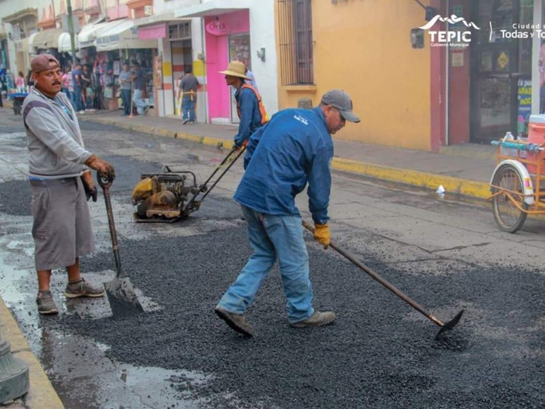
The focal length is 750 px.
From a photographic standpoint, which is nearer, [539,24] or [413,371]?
[413,371]

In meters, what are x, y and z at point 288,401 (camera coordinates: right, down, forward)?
(0.08, 1.04, 3.96)

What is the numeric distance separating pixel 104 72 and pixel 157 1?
596 centimetres

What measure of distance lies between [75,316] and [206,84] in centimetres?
1754

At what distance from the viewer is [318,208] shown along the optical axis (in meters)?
4.76

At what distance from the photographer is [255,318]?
5254 millimetres

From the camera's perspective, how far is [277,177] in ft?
15.5

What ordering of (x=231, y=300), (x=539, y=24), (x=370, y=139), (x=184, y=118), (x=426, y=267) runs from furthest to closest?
(x=184, y=118) > (x=370, y=139) > (x=539, y=24) > (x=426, y=267) > (x=231, y=300)

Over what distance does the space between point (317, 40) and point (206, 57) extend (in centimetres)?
612

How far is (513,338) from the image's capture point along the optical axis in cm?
478

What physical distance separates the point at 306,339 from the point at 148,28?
21.7 meters

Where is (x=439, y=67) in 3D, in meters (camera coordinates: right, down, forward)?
(2.94, -2.42, 13.27)

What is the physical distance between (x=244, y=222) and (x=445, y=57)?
652cm

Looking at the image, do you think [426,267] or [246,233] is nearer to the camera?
[426,267]

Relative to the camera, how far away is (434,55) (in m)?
13.3

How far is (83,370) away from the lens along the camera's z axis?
4.48m

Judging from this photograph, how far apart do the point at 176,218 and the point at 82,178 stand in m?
2.78

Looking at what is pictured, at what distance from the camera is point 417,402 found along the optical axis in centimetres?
389

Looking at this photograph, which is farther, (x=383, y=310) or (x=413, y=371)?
(x=383, y=310)

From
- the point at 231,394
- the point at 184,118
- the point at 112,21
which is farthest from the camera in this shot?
the point at 112,21

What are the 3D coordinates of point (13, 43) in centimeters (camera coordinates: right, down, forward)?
(-1631, -1014, 4725)

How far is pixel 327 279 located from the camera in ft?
20.2

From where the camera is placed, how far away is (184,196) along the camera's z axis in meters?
8.61
